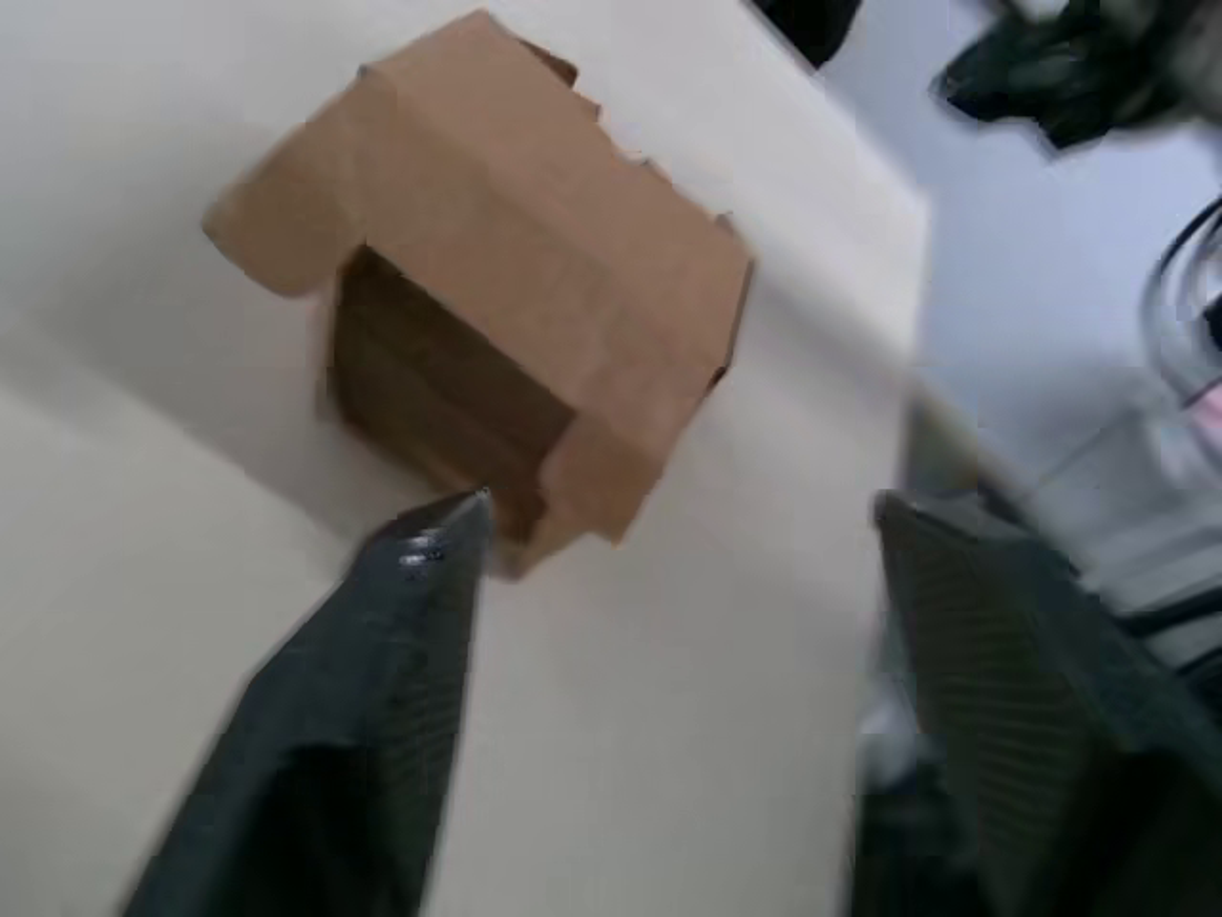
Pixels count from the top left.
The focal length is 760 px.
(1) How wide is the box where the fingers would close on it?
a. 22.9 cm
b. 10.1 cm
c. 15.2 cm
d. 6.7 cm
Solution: b. 10.1 cm
